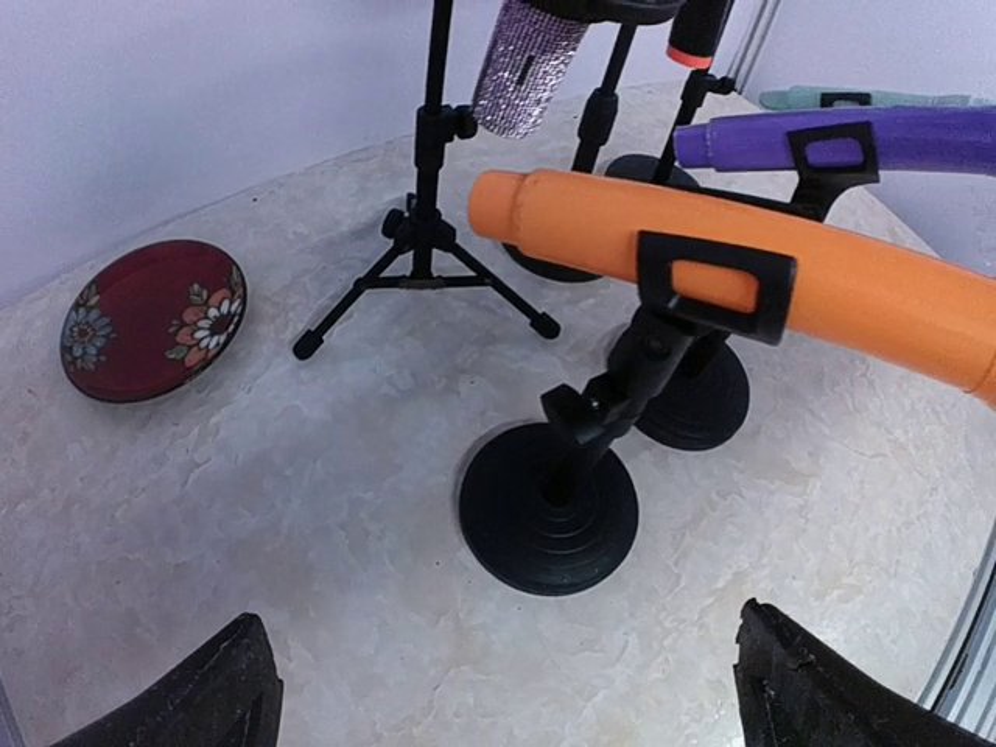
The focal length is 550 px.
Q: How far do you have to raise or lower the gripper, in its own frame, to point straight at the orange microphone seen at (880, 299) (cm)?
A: Up: 5.2 cm.
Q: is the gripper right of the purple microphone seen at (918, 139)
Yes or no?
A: No.
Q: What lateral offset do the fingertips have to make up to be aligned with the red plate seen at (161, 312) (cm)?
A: Left: 26.3 cm.
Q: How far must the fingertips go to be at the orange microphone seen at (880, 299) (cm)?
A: Roughly 12.5 cm.
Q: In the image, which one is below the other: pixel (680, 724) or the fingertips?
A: Pixel (680, 724).
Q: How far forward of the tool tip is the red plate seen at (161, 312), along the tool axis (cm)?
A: Roughly 29.3 cm.
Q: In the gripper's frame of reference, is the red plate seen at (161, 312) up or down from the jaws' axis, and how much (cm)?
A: Down: 3.2 cm.
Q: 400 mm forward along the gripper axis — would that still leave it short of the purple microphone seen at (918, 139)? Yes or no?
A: No.
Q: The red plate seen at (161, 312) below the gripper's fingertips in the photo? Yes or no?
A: No.
